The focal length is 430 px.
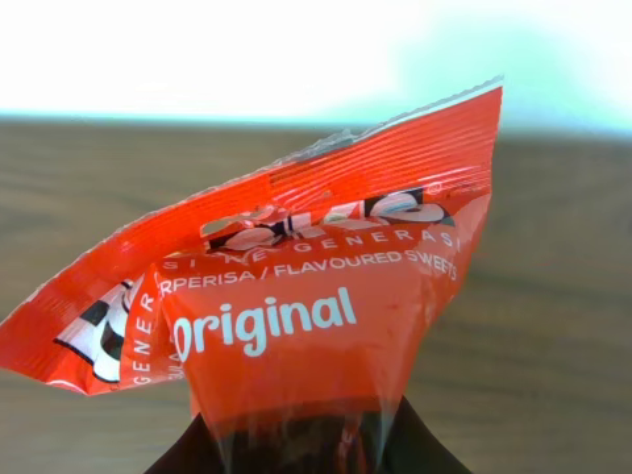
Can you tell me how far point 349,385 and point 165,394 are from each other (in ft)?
0.558

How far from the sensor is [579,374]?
0.218 m

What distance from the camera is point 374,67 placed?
0.795ft

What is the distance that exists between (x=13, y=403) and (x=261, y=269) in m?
0.200

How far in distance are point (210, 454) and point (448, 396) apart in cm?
17.7

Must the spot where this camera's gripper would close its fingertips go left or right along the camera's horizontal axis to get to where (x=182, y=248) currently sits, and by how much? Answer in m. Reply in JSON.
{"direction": "left", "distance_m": 0.024}

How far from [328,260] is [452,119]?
40 mm

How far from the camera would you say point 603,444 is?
206 millimetres

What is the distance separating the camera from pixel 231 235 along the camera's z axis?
8.9 cm

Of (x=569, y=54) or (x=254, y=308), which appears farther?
(x=569, y=54)

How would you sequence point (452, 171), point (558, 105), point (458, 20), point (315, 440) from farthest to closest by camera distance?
1. point (558, 105)
2. point (458, 20)
3. point (452, 171)
4. point (315, 440)

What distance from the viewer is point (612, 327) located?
228mm

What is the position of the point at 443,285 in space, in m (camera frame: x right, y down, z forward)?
(0.023, 0.009, 0.080)

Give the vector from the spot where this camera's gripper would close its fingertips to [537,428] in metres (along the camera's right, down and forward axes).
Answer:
(0.110, 0.057, 0.112)

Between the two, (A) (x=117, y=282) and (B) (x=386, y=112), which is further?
(B) (x=386, y=112)

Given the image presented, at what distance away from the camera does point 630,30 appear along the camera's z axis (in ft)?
0.722

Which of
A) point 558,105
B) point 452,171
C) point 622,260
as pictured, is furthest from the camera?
point 558,105

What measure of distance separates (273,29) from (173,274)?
18.5cm

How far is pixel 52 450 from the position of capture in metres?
0.194

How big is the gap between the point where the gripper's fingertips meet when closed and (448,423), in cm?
14.2

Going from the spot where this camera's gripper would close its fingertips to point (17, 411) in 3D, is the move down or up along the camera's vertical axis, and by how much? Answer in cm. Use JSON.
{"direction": "down", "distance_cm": 5.0}

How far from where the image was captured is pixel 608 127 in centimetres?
27.5

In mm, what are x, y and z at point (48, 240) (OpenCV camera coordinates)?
(-151, 2, 234)

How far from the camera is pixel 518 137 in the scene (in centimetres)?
27.2

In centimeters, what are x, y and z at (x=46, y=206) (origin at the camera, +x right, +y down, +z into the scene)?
(-15.8, -1.8, 24.2)

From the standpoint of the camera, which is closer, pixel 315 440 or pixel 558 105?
pixel 315 440

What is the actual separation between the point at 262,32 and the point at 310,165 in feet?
0.551
